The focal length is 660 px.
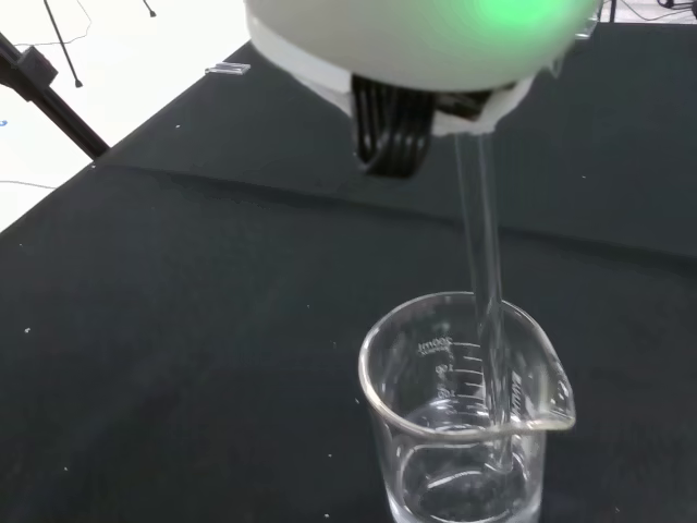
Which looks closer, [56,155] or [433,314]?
[433,314]

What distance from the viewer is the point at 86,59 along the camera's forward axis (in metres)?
2.671

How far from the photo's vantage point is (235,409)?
0.352 metres

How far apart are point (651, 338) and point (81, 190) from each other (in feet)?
1.431

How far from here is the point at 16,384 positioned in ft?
1.275

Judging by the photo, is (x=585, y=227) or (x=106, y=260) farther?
(x=106, y=260)

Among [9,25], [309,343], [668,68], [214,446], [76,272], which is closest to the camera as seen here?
[214,446]

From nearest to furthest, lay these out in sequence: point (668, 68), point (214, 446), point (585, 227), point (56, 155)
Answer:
point (214, 446) < point (585, 227) < point (668, 68) < point (56, 155)

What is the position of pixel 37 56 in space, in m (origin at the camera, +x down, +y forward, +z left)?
(-0.173, 0.563, 0.263)

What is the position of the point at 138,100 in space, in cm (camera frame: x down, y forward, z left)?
(-55.8, 230.7, 73.2)

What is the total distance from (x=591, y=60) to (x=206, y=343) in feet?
1.380

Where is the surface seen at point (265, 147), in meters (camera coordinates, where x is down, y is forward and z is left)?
(-0.096, 0.556, 0.072)

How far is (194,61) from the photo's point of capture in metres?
2.496

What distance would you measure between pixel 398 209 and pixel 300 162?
0.108m

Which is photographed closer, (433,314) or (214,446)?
(433,314)

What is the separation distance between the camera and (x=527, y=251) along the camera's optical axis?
1.354 ft

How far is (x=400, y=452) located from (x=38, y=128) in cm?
235.2

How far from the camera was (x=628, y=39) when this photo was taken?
1.998ft

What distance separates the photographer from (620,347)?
0.347 meters

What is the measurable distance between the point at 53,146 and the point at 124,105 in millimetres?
288

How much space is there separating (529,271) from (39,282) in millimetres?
325

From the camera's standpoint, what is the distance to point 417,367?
26.6 centimetres

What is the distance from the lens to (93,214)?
51.5cm
